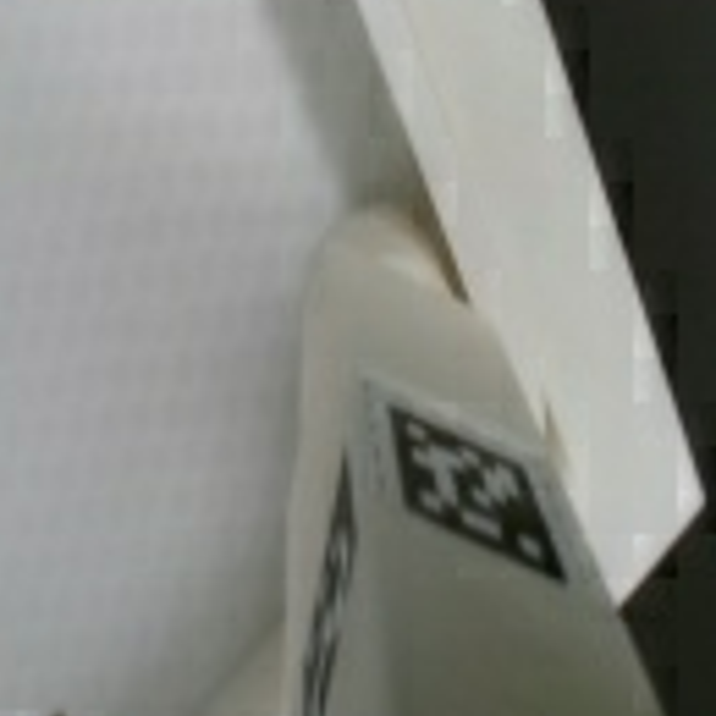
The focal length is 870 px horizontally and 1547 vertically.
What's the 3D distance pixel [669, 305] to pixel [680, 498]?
3.3 cm.
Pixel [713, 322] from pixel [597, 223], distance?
5.1 cm.
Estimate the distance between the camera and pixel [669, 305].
19.5 cm.
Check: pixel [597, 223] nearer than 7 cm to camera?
No.
